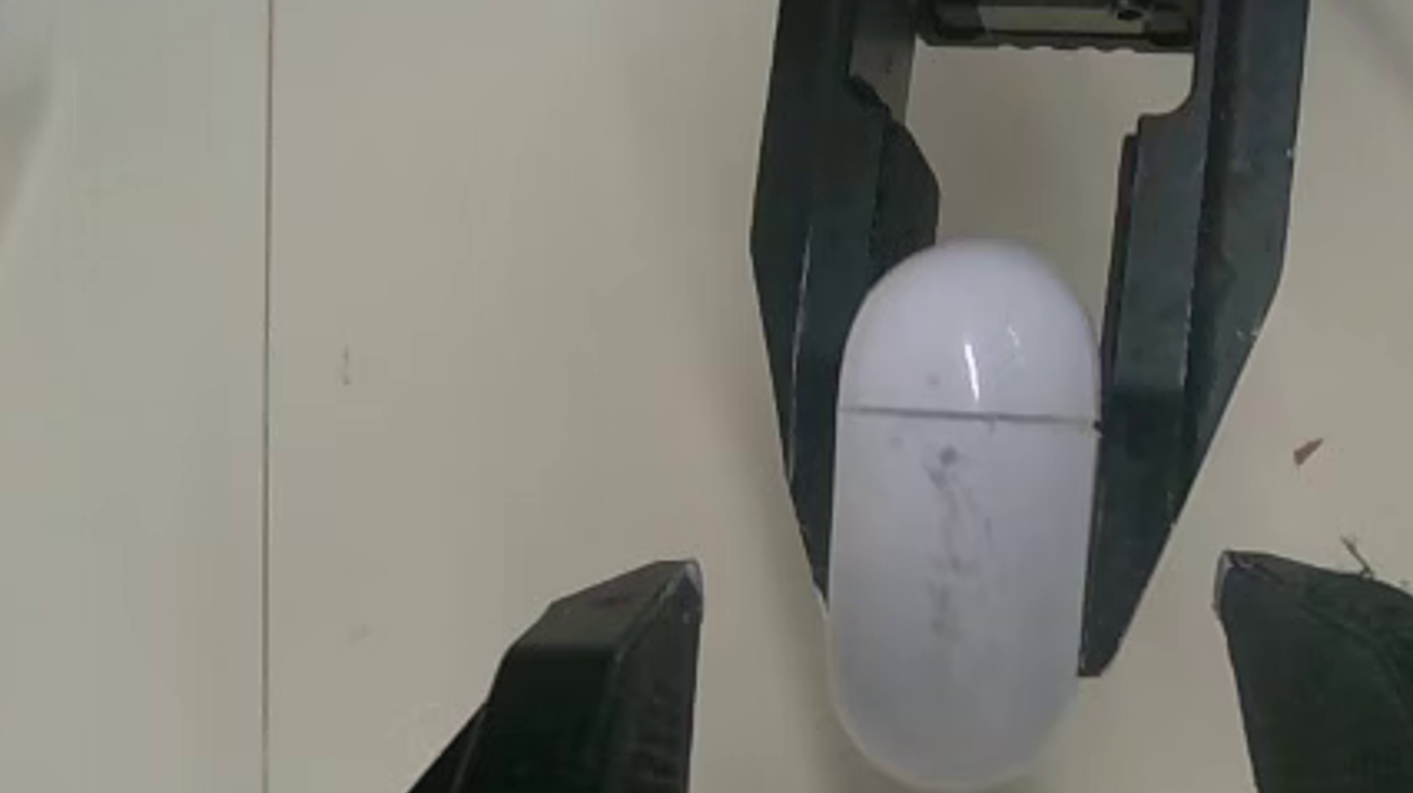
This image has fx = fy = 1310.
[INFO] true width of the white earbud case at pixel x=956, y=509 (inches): 0.7
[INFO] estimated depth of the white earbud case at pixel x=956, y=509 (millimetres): 94
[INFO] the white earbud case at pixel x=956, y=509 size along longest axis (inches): 1.7
